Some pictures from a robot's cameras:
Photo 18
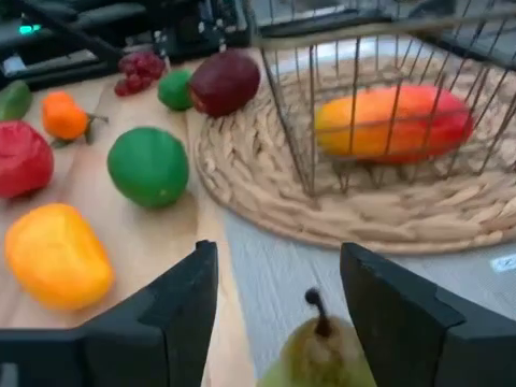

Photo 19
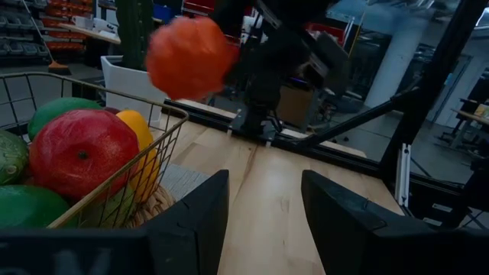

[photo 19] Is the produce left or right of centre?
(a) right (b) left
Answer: (b) left
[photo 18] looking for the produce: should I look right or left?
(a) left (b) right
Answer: (a) left
